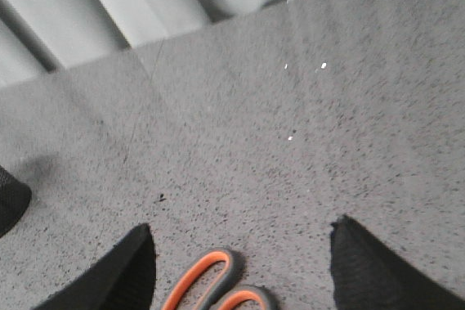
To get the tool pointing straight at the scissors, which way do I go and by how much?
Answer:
1.5 cm left and 11.6 cm down to line up with the scissors.
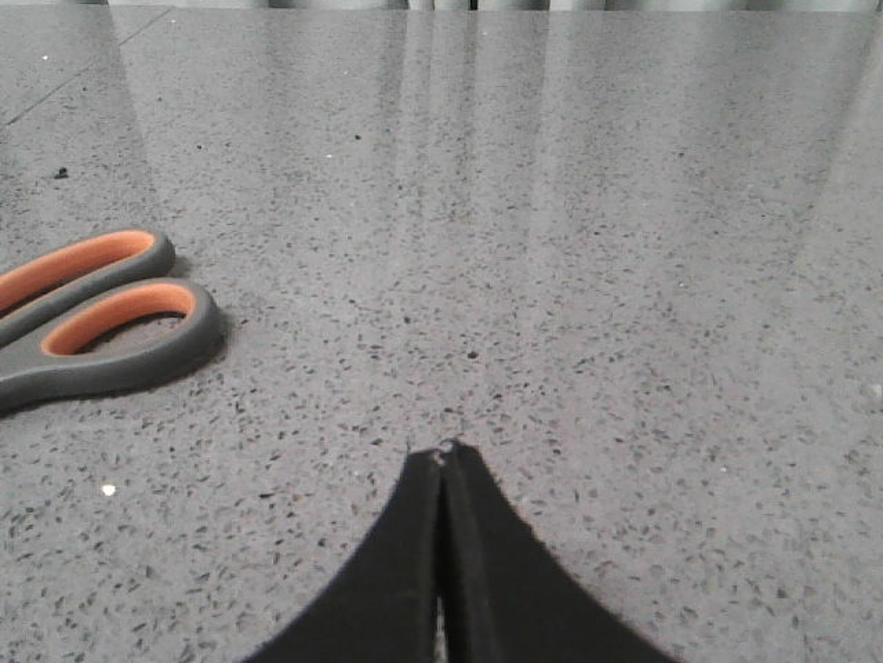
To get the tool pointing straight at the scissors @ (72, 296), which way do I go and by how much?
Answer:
11.7 cm left and 0.2 cm up to line up with the scissors @ (72, 296).
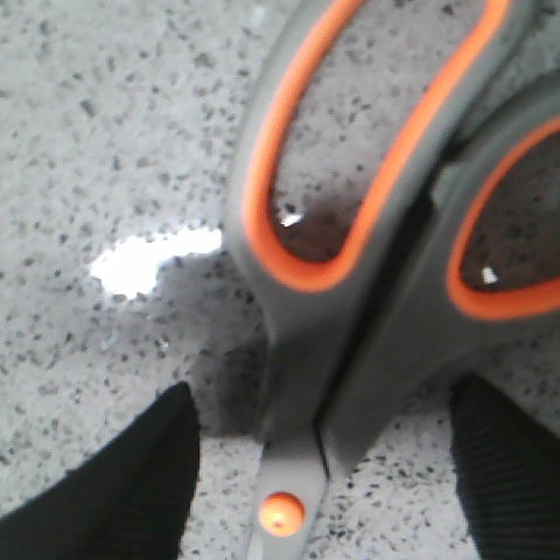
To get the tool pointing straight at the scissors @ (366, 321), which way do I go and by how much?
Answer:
0.6 cm right and 2.3 cm up to line up with the scissors @ (366, 321).
